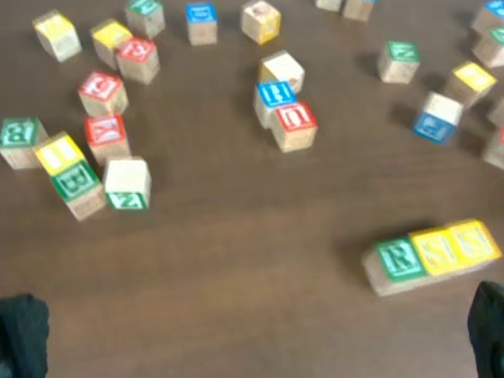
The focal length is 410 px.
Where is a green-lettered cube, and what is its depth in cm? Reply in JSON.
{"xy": [127, 177], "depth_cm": 32.2}
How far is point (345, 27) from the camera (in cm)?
48.7
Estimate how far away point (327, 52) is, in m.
0.46
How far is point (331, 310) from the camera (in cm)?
30.3
